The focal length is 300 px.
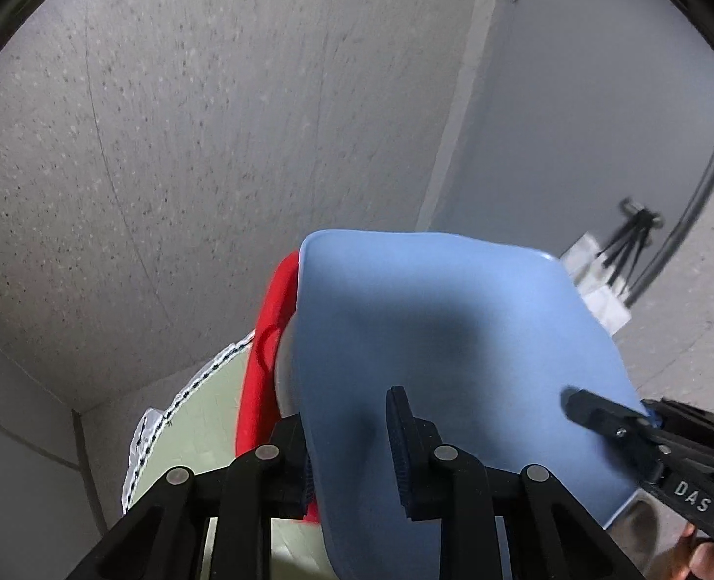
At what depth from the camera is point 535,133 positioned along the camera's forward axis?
719 mm

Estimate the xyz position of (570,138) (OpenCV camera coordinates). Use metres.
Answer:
(0.611, -0.451, 0.633)

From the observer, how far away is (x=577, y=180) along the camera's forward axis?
0.680 meters

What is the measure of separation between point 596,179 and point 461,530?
957 millimetres

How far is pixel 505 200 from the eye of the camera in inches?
36.55

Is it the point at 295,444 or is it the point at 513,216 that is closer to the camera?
the point at 295,444

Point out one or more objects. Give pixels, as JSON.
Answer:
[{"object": "large blue plate", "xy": [441, 367]}]

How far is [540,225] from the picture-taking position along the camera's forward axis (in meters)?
0.860

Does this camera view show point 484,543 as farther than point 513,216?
No

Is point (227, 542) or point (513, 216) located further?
point (513, 216)

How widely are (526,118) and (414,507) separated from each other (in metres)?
1.014

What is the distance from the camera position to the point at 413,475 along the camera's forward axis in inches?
2.60

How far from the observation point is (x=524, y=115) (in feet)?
2.351

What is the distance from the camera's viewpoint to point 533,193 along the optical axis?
83.0 centimetres

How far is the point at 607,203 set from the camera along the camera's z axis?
0.626 meters

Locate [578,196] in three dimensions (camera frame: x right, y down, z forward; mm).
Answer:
(661, -291, 702)

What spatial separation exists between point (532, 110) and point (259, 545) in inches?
40.74

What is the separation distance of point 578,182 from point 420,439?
949mm
